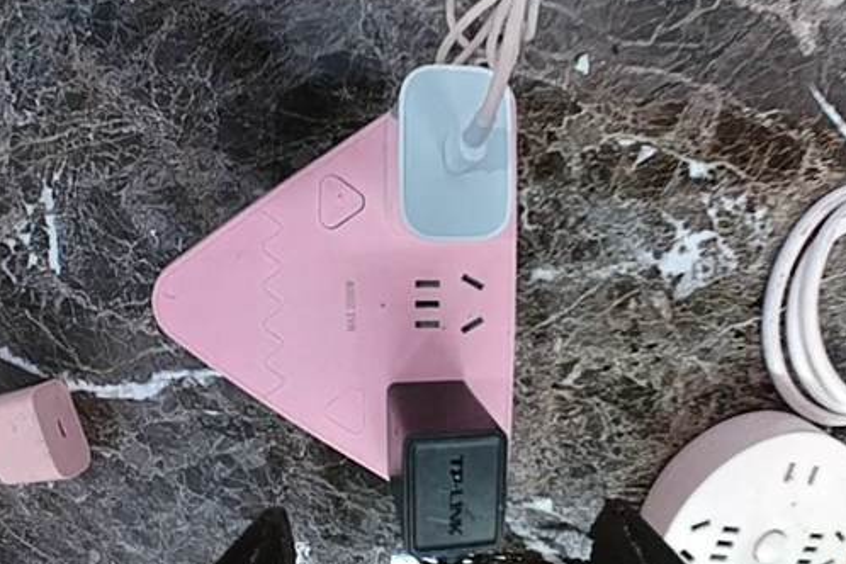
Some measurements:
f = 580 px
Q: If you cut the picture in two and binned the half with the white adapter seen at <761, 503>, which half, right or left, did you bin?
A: right
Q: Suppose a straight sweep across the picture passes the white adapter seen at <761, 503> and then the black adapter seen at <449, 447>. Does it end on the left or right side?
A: left
